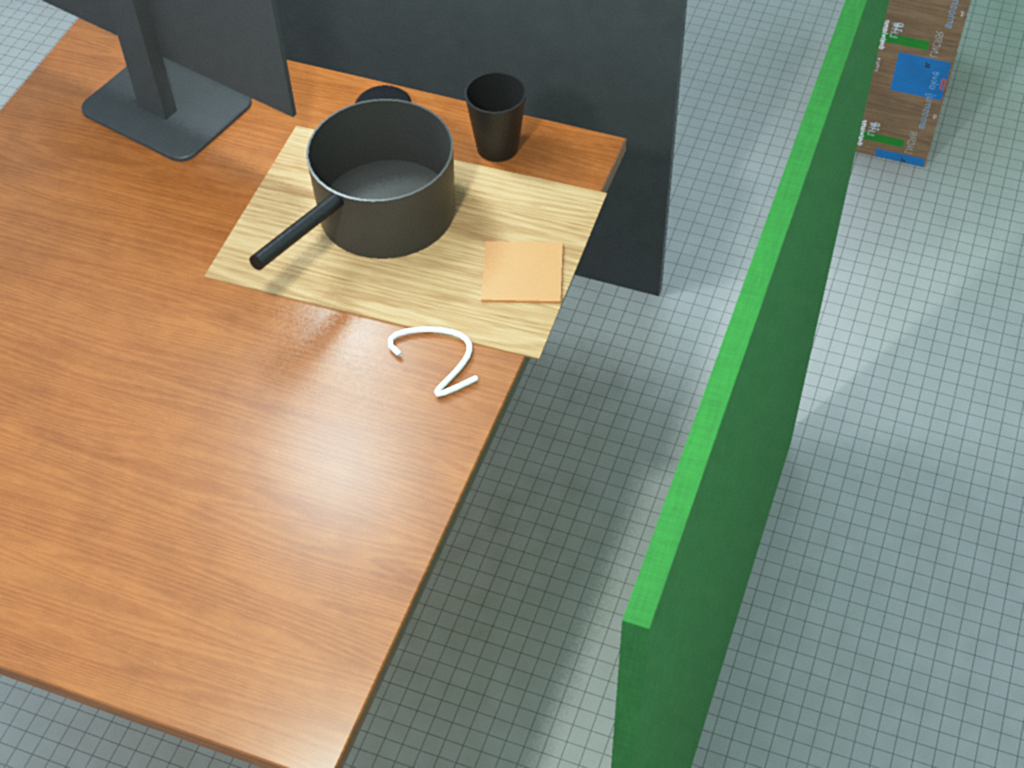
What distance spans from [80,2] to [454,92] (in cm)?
68.4

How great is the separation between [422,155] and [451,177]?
12.8 centimetres

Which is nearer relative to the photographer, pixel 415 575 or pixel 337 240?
pixel 415 575

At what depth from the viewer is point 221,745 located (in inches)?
62.22

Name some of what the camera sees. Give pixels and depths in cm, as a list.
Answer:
- monitor (198, 44): 203.6 cm
- tile (522, 272): 197.7 cm

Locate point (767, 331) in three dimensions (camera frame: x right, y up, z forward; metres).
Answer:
(0.235, 0.048, 1.342)

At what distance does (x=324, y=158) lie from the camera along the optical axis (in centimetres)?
204.6

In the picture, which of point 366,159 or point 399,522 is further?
point 366,159

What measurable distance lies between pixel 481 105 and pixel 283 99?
0.950 ft

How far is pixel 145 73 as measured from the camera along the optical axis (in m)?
2.119

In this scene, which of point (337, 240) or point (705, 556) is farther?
point (337, 240)

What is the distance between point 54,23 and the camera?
3.335 meters

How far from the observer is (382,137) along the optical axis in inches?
82.08

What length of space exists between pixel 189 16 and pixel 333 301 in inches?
17.50

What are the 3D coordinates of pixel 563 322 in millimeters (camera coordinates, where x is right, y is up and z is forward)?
(97, 116, 2755)

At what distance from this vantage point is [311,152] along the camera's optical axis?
6.543 feet

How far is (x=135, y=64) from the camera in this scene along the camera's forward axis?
6.946 feet

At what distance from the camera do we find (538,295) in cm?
195.1
